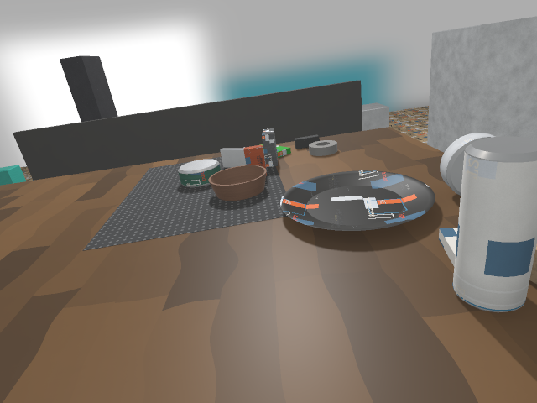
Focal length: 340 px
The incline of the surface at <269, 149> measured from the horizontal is 90°.
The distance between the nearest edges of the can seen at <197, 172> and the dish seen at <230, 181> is 33 mm.
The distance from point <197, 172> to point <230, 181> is 67 mm.
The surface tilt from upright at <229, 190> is 13°.
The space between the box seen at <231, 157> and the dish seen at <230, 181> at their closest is 82 mm.
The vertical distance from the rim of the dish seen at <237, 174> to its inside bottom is 25 mm.
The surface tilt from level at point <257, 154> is 90°.
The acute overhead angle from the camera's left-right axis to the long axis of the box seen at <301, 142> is 5°.
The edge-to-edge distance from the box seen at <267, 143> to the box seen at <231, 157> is 38 mm.
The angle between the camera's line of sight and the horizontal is 23°.
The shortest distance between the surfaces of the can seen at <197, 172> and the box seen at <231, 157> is 41 mm.
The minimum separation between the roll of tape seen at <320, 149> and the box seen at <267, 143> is 74 mm.
